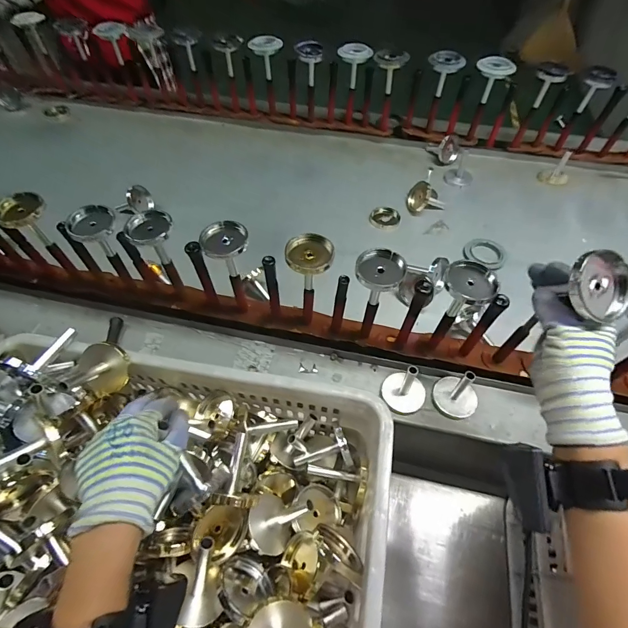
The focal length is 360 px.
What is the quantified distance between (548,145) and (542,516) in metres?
0.899

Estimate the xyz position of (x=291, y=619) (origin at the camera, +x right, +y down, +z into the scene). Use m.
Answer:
(-0.021, 0.296, 0.348)

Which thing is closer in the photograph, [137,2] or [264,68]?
[264,68]

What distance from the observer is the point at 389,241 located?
75.1 centimetres

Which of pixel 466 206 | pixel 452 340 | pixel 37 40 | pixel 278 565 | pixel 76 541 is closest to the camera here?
pixel 76 541

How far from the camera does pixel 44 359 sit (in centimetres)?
45.9

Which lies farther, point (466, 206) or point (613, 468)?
point (466, 206)

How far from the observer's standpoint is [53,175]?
117.3 centimetres

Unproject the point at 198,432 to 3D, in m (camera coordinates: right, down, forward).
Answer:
(-0.136, 0.141, 0.426)

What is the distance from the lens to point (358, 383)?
558 mm

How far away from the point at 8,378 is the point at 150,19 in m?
1.422

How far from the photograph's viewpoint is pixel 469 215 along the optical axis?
0.789 metres

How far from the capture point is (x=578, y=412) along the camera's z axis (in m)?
0.308

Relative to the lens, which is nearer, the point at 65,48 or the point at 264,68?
the point at 264,68

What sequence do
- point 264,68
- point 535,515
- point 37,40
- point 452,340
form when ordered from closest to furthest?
point 535,515 < point 452,340 < point 264,68 < point 37,40

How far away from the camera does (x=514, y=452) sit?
1.097 feet

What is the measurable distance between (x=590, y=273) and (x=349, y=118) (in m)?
0.788

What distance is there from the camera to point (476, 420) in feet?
1.751

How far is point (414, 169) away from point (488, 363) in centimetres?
54.2

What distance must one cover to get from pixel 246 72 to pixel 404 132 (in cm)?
43.2

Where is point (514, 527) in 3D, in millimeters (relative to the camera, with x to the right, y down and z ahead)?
(323, 345, 579)

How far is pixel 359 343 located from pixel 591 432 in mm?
329

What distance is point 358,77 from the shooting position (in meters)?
0.865
